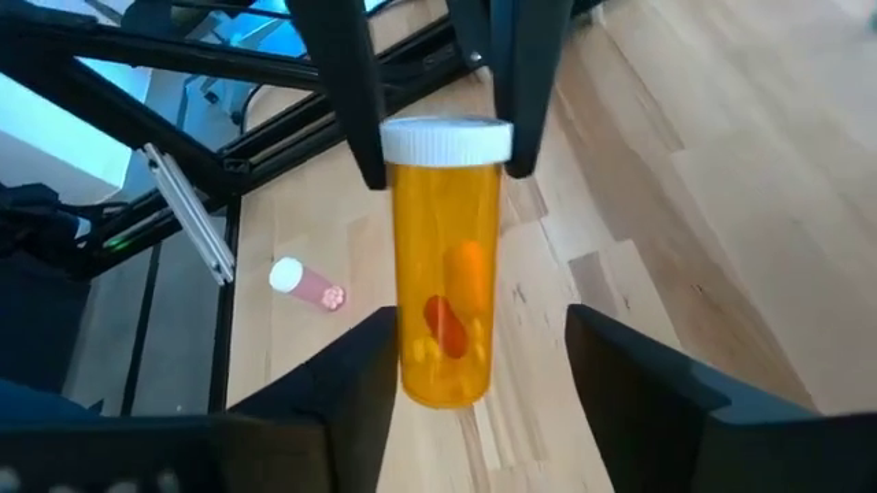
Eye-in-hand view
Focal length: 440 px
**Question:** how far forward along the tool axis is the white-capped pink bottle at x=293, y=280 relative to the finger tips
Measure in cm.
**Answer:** About 20.2 cm.

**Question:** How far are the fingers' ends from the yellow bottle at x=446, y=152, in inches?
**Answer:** About 1.8 in.

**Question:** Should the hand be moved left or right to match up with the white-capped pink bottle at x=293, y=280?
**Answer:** Left.

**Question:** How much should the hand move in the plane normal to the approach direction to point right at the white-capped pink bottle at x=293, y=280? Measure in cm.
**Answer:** Left by 12.5 cm, down by 8.3 cm.

